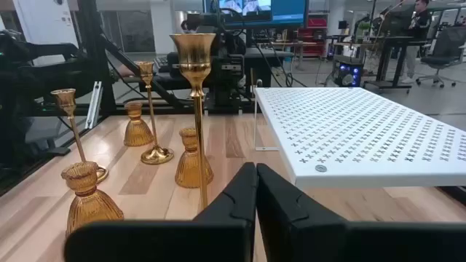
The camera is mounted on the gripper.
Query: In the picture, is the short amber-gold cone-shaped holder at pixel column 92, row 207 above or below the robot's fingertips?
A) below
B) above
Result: A) below
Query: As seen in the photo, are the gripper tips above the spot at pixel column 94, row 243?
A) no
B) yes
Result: B) yes
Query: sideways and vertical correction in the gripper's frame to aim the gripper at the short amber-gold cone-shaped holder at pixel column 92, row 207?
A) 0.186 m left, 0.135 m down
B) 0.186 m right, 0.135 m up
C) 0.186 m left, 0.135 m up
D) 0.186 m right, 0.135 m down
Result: A) 0.186 m left, 0.135 m down
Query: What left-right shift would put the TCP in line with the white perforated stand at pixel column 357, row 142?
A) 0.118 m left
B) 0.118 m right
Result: B) 0.118 m right
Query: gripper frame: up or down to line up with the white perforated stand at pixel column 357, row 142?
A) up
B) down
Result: B) down
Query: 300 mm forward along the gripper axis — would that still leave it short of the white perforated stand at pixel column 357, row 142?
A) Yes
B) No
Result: B) No
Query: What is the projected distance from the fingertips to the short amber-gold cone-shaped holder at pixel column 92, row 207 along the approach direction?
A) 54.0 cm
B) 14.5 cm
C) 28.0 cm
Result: B) 14.5 cm
